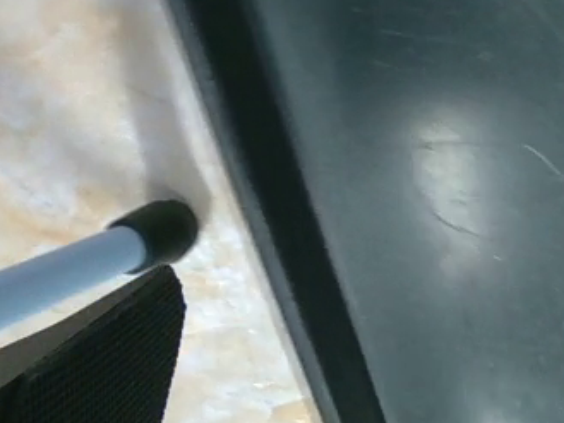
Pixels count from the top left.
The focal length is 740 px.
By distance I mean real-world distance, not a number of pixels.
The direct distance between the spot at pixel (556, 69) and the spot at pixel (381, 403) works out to 13 centimetres.
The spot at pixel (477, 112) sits 22 centimetres from the camera.
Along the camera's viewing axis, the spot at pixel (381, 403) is 27 centimetres out.
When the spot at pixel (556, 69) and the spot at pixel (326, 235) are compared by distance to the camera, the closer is the spot at pixel (556, 69).
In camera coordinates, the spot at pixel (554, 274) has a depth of 23 centimetres.
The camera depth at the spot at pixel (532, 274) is 24 centimetres.
